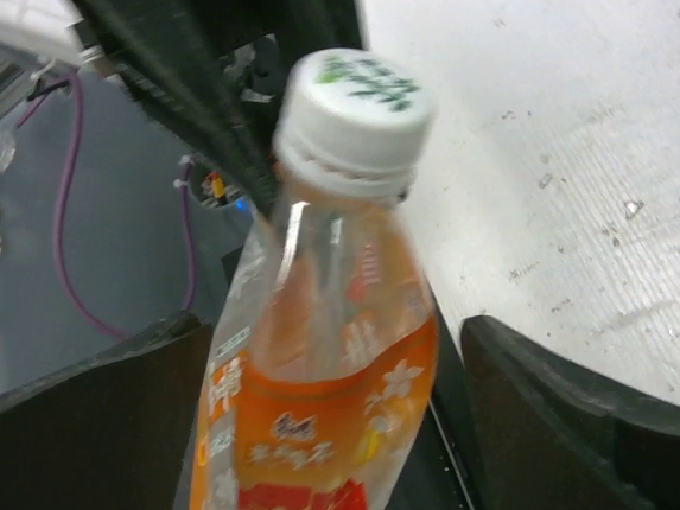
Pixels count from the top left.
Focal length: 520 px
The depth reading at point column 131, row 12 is four inches.
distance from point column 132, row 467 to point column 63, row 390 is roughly one inch
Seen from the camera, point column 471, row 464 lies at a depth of fourteen inches.
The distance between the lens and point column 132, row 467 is four inches.
